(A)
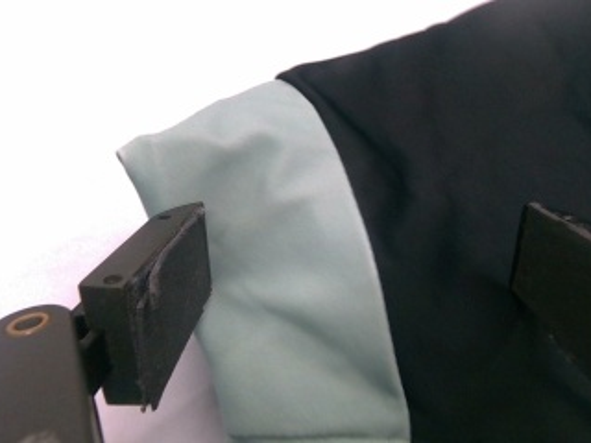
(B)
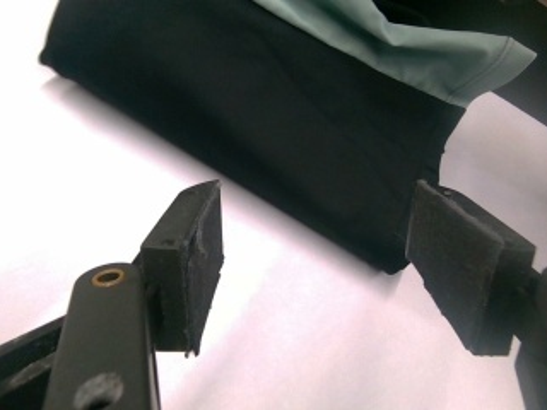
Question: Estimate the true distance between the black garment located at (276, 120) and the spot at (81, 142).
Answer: roughly 11.2 cm

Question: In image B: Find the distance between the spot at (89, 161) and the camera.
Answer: roughly 20.7 cm

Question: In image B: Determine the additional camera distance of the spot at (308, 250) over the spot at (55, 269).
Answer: roughly 4.7 cm

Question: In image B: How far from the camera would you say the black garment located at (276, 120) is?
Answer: roughly 21.7 cm

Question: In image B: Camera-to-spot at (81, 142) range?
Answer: roughly 21.2 cm

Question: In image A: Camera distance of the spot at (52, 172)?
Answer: roughly 14.2 cm

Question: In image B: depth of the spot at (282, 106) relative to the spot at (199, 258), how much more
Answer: roughly 13.3 cm

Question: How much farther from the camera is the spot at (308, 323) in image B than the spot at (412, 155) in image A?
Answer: 7.8 cm

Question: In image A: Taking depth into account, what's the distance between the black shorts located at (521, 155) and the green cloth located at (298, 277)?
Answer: roughly 9.2 cm

